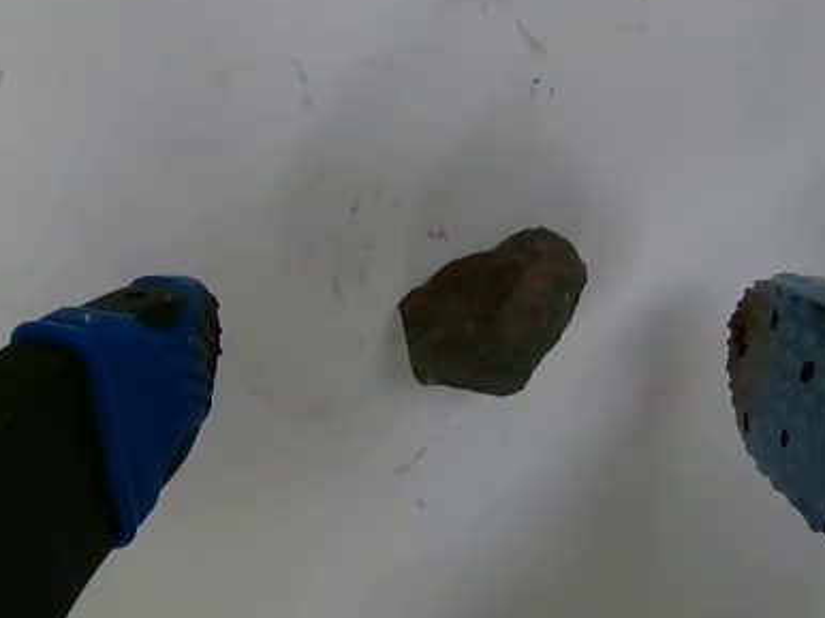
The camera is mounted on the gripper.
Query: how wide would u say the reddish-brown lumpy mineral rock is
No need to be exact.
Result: 29mm
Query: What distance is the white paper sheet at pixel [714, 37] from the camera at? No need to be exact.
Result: Somewhere near 120mm.
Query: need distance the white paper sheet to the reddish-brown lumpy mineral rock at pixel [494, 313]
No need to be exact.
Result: Straight line: 51mm.
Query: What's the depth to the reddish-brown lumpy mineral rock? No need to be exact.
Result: Roughly 117mm.
